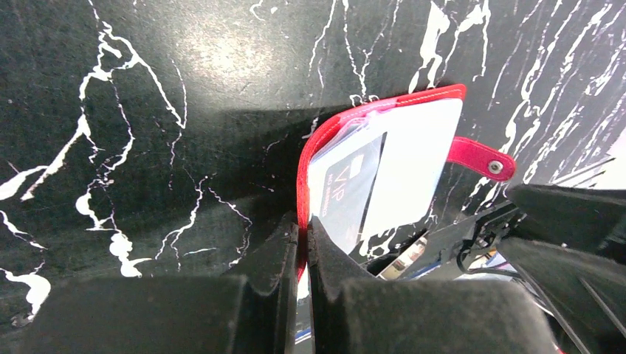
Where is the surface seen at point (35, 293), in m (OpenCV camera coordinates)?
(-0.111, 0.047, 0.129)

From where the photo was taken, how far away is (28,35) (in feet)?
0.29

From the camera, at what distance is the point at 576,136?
1.280ft

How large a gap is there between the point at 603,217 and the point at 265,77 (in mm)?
203

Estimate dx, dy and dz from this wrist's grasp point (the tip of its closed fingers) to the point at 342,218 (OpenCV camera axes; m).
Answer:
(0.022, 0.004, 0.030)

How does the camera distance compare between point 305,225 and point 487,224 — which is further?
point 487,224

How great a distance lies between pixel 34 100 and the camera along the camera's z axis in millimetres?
95

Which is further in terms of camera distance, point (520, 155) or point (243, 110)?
point (520, 155)

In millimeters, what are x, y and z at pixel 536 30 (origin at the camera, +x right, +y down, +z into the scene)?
(158, -103, 218)

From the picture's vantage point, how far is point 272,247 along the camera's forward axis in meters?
0.10

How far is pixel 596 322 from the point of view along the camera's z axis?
165 millimetres

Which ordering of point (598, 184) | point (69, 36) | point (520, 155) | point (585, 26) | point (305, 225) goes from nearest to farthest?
point (69, 36) < point (305, 225) < point (585, 26) < point (520, 155) < point (598, 184)

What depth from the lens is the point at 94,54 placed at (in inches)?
3.82

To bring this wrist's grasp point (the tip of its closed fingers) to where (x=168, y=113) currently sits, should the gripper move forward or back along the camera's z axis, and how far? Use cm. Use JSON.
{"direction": "back", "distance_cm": 3.1}

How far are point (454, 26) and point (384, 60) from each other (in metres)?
0.05

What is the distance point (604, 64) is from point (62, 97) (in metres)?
0.44

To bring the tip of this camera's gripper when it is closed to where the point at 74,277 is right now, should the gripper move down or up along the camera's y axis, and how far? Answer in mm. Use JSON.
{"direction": "down", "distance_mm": 24}

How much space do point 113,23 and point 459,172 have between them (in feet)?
0.86

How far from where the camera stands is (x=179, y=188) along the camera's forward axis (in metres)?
0.14

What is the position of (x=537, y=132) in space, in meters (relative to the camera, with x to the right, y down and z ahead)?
(0.232, -0.048, 0.317)

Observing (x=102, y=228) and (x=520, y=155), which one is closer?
(x=102, y=228)

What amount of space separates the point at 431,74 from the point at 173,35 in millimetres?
142

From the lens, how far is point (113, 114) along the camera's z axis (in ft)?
0.36

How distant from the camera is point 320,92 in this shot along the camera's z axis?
0.15m

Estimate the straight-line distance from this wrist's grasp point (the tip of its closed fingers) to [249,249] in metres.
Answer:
0.05

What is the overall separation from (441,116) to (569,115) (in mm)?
243

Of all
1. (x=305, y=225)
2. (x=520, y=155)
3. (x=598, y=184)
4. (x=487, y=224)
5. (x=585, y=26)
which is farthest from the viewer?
(x=598, y=184)
